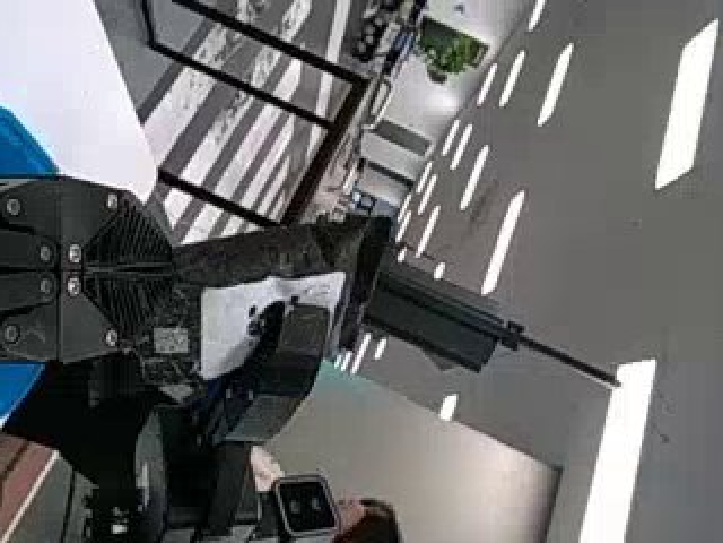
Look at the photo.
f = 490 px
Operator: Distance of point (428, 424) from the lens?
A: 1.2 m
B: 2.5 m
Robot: B
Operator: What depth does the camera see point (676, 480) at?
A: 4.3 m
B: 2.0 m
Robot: B
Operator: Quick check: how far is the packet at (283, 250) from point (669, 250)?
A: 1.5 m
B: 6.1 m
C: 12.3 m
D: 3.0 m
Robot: D
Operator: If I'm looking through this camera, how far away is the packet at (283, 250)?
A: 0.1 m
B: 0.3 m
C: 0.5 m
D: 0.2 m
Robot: D
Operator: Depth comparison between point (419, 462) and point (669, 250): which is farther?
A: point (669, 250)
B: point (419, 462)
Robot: A
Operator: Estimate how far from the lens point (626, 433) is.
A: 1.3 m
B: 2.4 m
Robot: B
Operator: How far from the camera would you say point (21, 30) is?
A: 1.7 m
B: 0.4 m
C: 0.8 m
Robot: B
